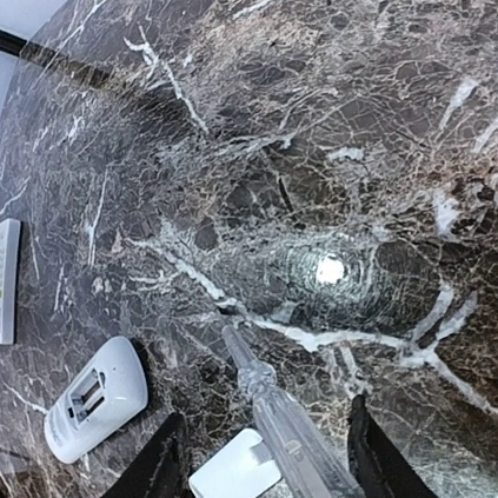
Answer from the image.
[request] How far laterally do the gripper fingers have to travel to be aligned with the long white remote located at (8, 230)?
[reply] 28.1 centimetres to the left.
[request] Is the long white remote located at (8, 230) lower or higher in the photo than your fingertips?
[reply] Higher.
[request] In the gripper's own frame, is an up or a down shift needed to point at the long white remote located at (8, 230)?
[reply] Down.
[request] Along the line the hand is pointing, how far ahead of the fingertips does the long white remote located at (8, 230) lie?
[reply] About 27.6 centimetres.
